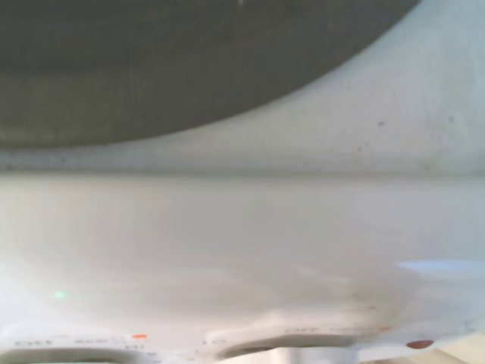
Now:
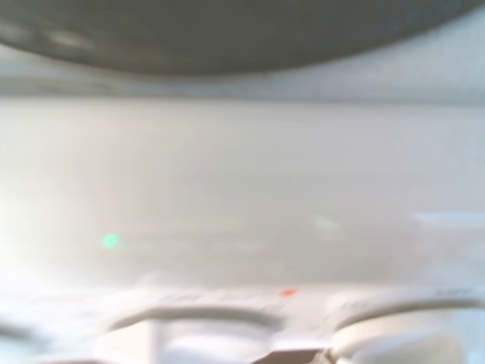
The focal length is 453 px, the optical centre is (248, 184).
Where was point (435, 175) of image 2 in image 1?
[245, 237]
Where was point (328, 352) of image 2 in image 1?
out of view
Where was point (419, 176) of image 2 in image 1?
[230, 238]
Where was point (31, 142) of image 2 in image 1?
out of view
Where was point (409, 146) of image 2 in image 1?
[220, 211]
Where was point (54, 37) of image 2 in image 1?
out of view
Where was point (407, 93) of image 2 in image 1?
[229, 158]
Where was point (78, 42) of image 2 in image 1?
out of view
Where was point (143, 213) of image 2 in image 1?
out of view
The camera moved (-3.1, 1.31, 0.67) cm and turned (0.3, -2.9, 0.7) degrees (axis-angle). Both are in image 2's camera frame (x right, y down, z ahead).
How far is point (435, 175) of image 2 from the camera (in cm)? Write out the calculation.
Same point in image 1: (245, 237)
Lens distortion: small
With the camera's turn undone = (245, 237) rotated by (-0.3, 2.9, -0.7) degrees = (269, 239)
Parallax in x = 269 - 435 = -166 px
Pixels from centre = 269 - 248 = 21 px
Depth = (focal length * move right - pixels from centre * move ahead) / parallax = (453 * (-3.1) - 21 * 0.67) / (-166) = (-1404.3 - 14.07) / (-166) = -1418.37 / (-166) = 8.5 cm
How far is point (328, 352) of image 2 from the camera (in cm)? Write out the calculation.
Same point in image 1: out of view, so can't triangulate
Estimated depth: about 15.9 cm
